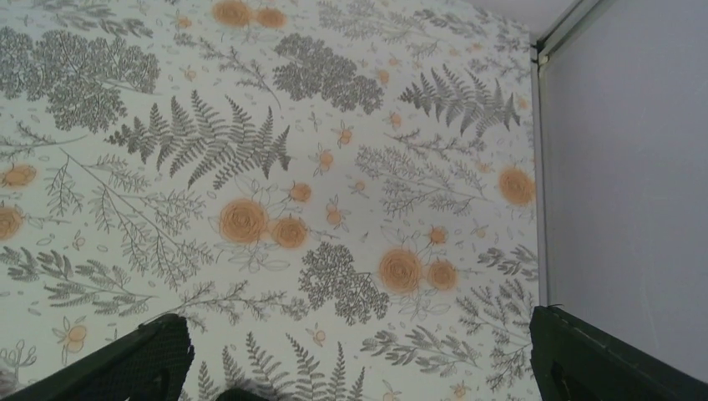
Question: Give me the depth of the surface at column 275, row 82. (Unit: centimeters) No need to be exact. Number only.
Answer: 37

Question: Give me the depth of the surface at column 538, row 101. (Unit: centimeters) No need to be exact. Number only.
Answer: 47

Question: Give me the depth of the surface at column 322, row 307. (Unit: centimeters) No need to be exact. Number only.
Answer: 30

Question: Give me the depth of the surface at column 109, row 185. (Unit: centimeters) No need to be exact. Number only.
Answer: 29

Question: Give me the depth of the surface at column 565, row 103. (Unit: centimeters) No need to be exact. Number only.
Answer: 46

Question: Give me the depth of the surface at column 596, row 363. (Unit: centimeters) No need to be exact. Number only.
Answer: 7

